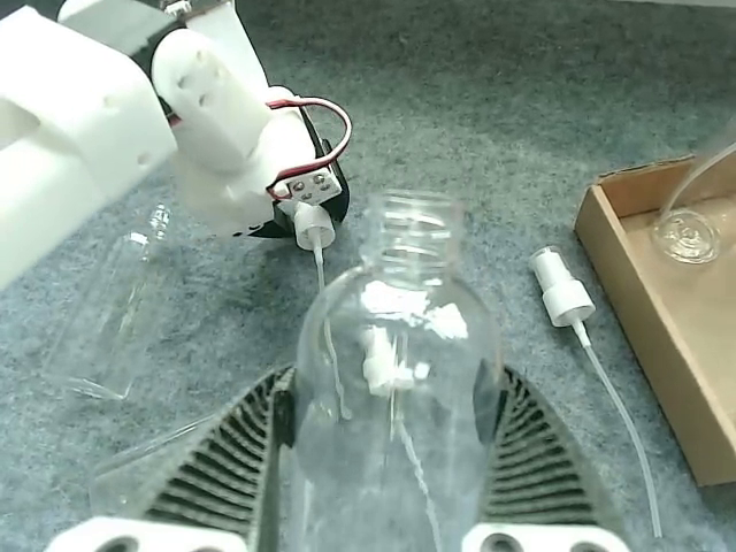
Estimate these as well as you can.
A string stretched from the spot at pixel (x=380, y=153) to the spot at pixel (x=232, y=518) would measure 29cm.
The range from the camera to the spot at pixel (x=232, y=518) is 9cm.
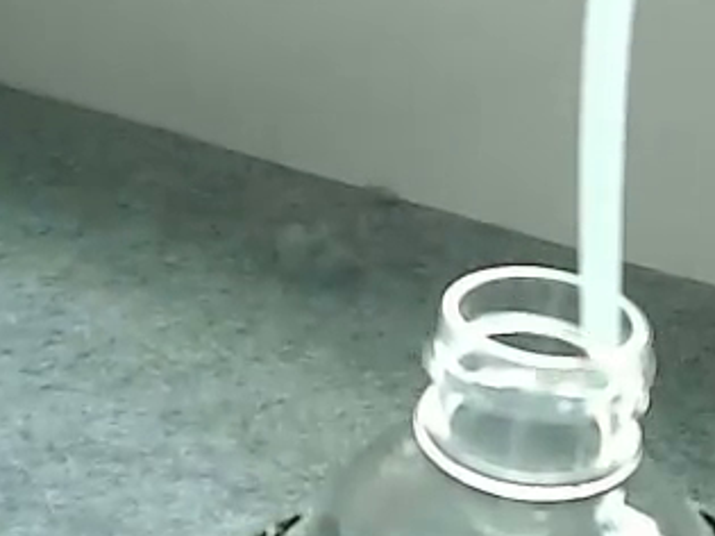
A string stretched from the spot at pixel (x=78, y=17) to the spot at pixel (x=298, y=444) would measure 34cm.
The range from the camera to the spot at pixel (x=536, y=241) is 49cm.
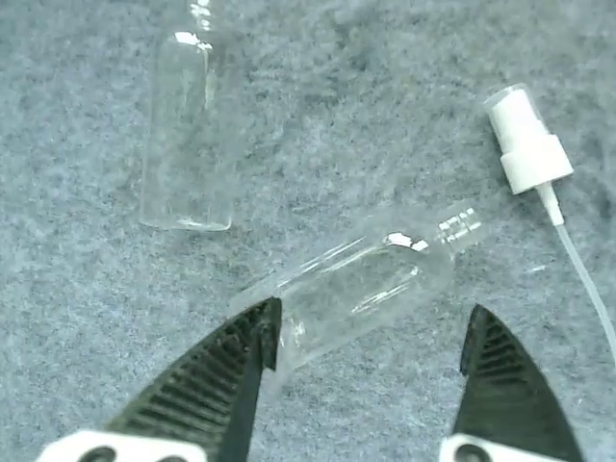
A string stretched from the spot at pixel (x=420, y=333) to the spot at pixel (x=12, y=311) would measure 24cm.
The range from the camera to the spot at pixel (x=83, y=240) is 25cm.
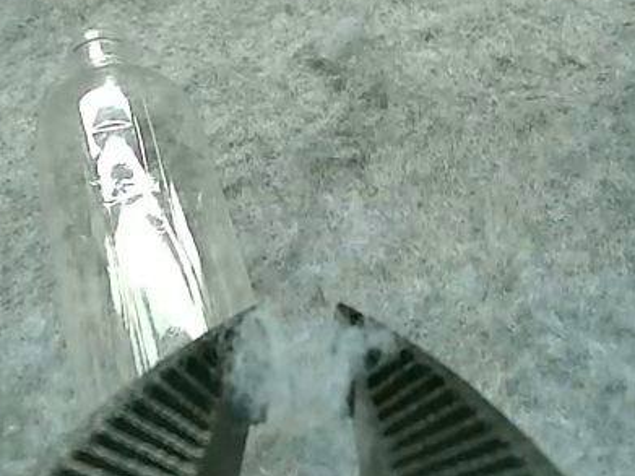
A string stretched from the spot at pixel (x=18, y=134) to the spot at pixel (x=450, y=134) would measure 13cm.
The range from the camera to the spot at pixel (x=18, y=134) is 21cm.
